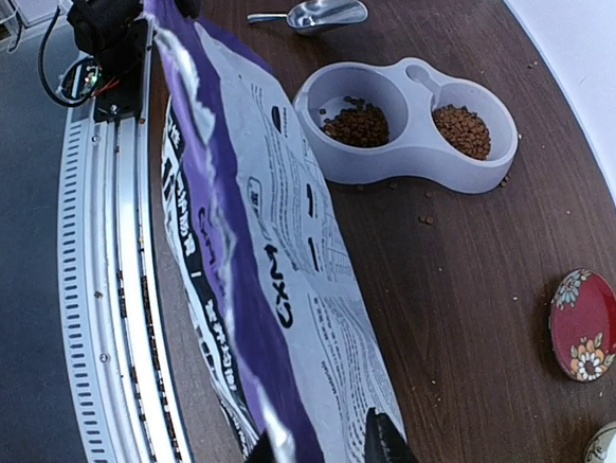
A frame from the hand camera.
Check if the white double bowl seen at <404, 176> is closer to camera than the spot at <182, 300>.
no
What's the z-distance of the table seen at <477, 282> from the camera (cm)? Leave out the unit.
40
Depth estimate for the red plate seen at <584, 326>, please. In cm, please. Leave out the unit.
38
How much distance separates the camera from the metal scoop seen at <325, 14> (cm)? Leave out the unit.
45
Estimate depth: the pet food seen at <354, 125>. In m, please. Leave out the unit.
0.42
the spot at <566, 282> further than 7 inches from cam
yes
